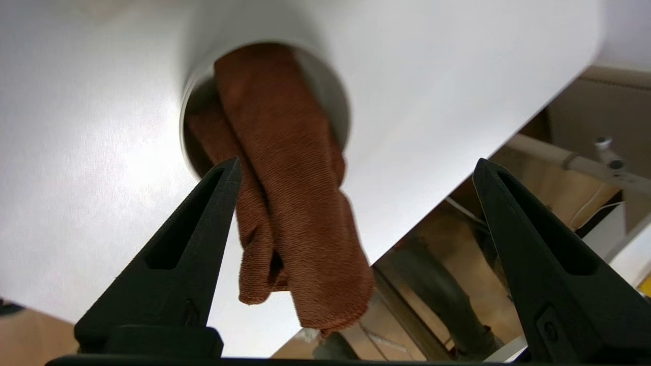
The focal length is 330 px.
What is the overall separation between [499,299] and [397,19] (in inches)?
110.38

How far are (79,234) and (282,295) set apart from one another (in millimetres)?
200

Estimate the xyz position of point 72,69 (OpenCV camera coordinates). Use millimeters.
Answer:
(-160, -74, 205)

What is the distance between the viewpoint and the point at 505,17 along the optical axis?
35.8 centimetres

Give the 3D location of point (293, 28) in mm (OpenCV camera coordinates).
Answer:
(-27, -126, 260)

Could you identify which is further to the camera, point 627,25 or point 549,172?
point 549,172

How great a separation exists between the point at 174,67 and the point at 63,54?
0.203ft

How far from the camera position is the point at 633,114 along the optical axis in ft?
3.647

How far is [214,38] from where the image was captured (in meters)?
0.236

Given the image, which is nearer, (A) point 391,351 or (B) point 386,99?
(B) point 386,99

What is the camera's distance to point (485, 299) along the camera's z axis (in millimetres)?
2468

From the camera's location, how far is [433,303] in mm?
1392

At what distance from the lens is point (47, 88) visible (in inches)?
7.99

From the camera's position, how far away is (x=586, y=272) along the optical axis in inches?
3.35

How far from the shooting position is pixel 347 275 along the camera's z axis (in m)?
0.195

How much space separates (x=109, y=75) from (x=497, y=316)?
3.110 metres

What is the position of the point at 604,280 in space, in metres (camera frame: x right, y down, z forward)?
(0.066, 0.022, 0.079)

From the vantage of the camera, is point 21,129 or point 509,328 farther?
point 509,328

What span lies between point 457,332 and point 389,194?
47.13 inches

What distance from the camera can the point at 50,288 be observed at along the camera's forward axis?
24.8cm

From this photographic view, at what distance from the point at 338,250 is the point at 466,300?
136.2 centimetres

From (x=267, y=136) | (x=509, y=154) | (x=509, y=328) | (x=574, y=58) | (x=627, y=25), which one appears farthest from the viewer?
(x=509, y=328)

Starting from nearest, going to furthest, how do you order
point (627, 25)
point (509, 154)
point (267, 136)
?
point (267, 136) < point (627, 25) < point (509, 154)
